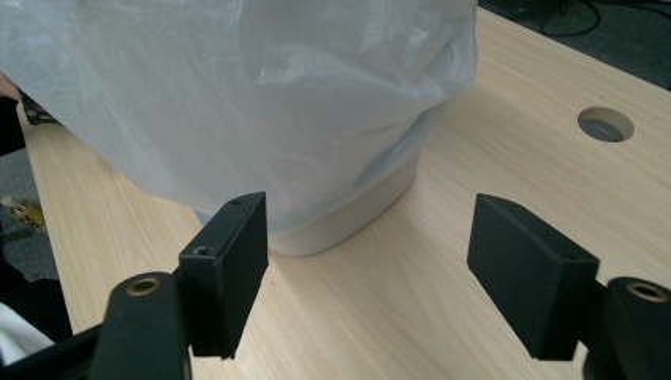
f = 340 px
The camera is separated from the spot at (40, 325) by 0.378 m.
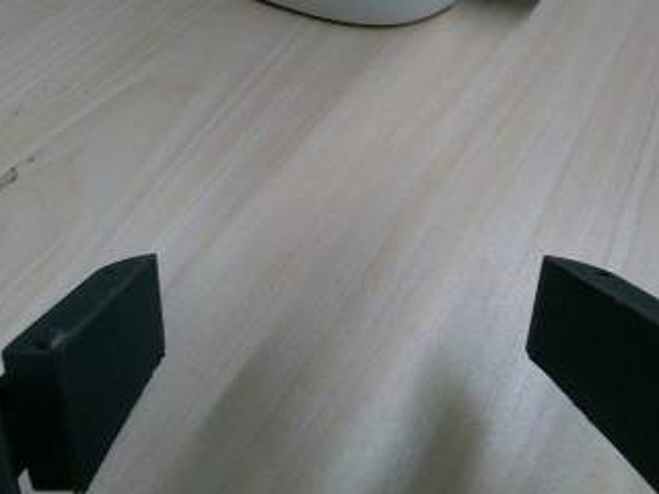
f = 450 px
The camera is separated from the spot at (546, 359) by 0.092 m.
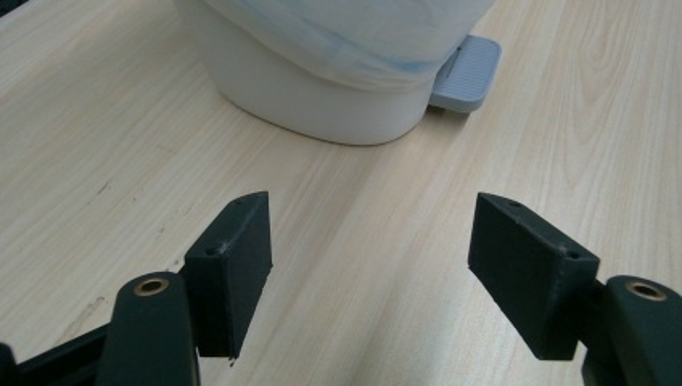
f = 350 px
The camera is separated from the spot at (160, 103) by 0.273 m.
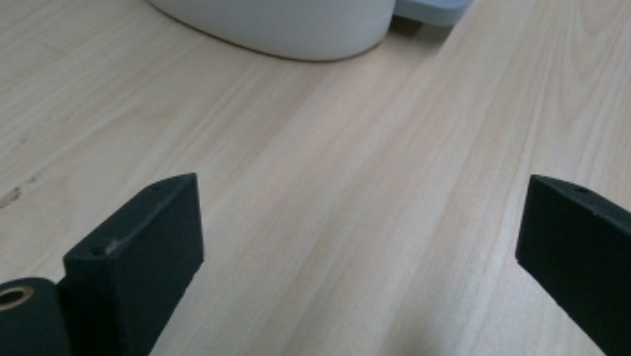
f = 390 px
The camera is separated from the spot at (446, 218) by 0.157 m.
